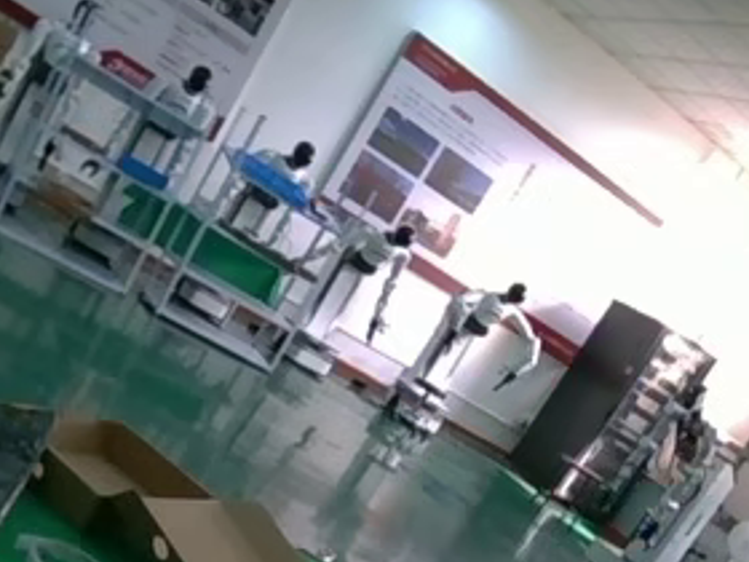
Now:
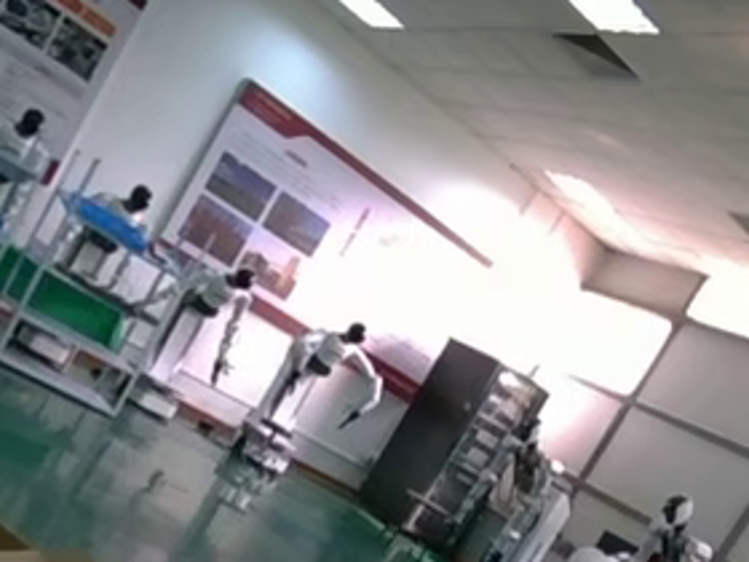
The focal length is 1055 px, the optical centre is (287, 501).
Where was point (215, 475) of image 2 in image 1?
[367, 433]
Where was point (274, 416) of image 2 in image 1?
[428, 376]
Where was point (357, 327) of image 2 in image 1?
[517, 288]
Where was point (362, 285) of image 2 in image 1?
[524, 243]
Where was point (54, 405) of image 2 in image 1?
[212, 359]
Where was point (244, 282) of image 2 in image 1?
[404, 239]
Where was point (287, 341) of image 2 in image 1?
[445, 300]
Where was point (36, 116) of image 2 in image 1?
[203, 73]
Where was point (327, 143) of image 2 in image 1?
[493, 96]
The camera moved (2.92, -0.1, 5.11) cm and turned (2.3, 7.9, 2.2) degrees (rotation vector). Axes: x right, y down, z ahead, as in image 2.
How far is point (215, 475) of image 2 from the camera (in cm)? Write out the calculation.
Match in image 1: (367, 433)
Lens distortion: small
Corrected for the turn = (367, 433) rotated by (-2.3, -7.9, -2.2) degrees = (219, 475)
Shift in x = 219 − 215 = 4 px, too small to triangulate
Depth ≈ 745.8 cm
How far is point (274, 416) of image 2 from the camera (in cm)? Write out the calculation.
Match in image 1: (428, 376)
Lens distortion: small
Corrected for the turn = (428, 376) rotated by (-2.3, -7.9, -2.2) degrees = (277, 417)
Shift in x = 277 − 274 = 3 px, too small to triangulate
Depth ≈ 847.2 cm
